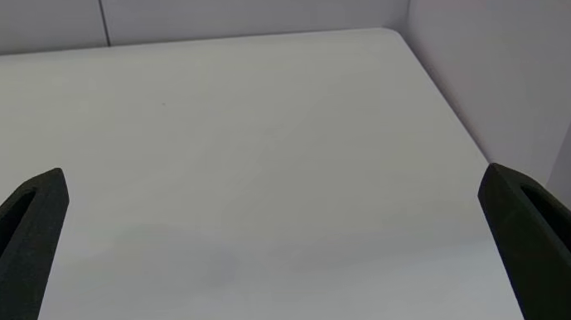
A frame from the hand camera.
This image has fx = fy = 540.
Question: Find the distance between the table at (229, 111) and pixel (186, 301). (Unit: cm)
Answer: 25.9

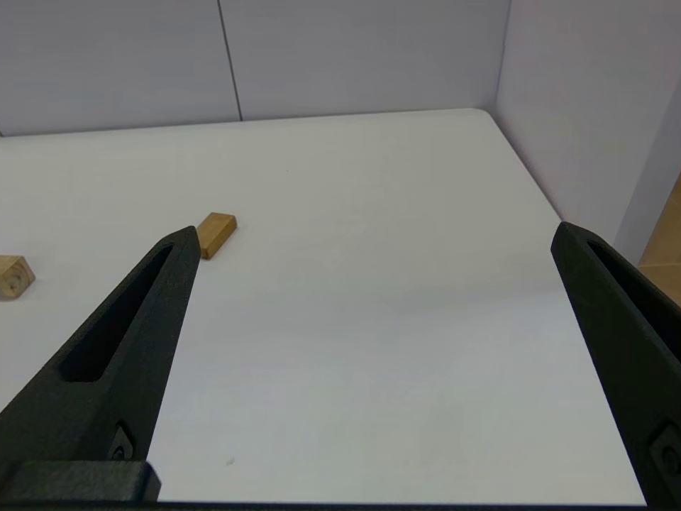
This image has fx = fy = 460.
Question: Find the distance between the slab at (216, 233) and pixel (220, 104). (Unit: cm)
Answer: 33.2

